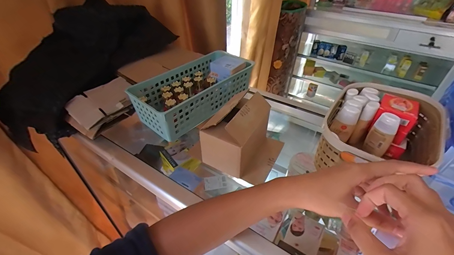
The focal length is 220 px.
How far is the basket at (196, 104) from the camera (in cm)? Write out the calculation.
Endpoints: (136, 113), (254, 64)
Real size ≈ 30.3 cm
Apparent size = √((254 - 136)² + (113 - 64)²) = 128 px
Distance from the camera = focal length · real size / apparent size = 220 · 30.3 / 128 = 52.1 cm
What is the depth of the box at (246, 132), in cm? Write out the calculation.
Endpoints: (201, 159), (270, 108)
Real size ≈ 15.8 cm
Apparent size = √((270 - 201)² + (159 - 108)²) = 86 px
Distance from the camera = focal length · real size / apparent size = 220 · 15.8 / 86 = 40.4 cm
